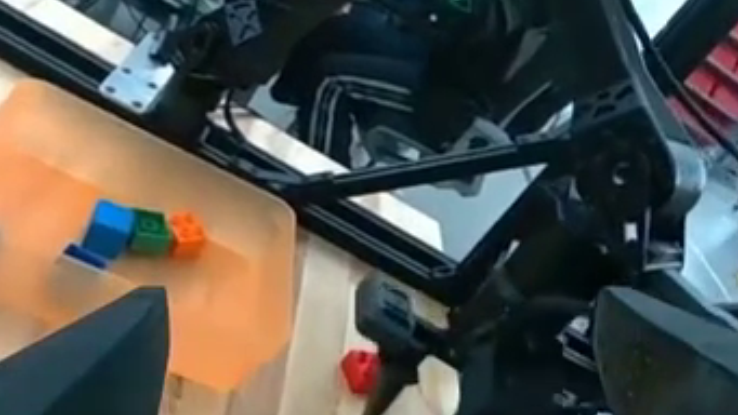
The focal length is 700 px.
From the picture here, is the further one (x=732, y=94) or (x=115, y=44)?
(x=732, y=94)

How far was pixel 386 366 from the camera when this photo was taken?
1.575 ft

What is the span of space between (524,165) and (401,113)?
1611mm

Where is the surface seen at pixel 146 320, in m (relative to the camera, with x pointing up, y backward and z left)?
(-0.015, -0.092, 0.030)

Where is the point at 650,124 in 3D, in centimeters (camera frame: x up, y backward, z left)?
(4.8, -41.1, -16.0)

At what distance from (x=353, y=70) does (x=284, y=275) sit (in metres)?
1.729

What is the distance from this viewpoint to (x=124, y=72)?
2.462ft

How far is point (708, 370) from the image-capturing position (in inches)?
3.23

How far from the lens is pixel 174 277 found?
57.8 cm

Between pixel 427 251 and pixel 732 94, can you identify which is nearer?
pixel 427 251

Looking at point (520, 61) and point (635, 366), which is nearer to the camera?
point (635, 366)

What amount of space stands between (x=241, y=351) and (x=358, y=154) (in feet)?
6.278

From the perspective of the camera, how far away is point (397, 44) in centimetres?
218.4

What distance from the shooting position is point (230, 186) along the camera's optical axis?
2.050 feet

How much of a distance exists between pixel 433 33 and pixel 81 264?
1834mm

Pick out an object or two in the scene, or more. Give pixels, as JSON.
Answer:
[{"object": "red block", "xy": [360, 372]}]

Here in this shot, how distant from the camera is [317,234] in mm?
764

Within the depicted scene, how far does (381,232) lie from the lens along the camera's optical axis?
2.674 feet
